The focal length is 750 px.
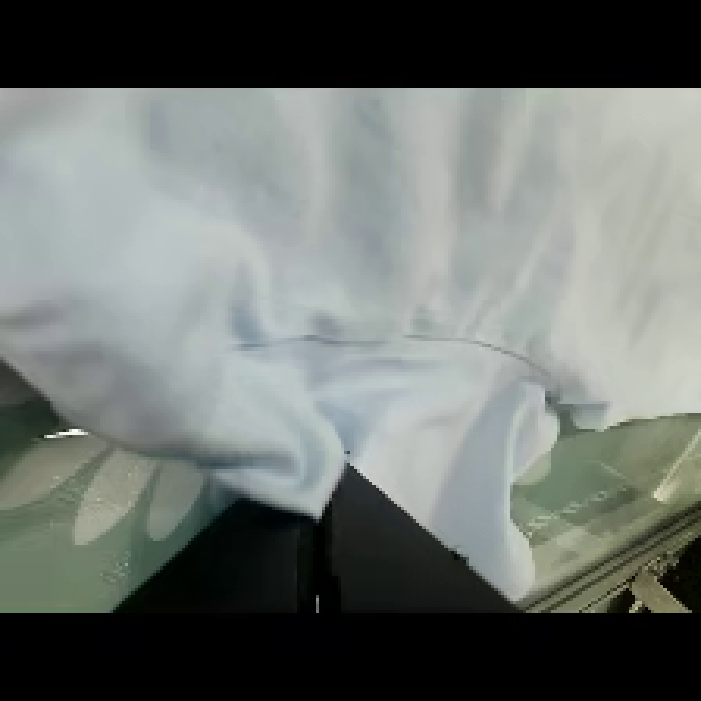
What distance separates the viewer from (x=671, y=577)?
55.9 cm
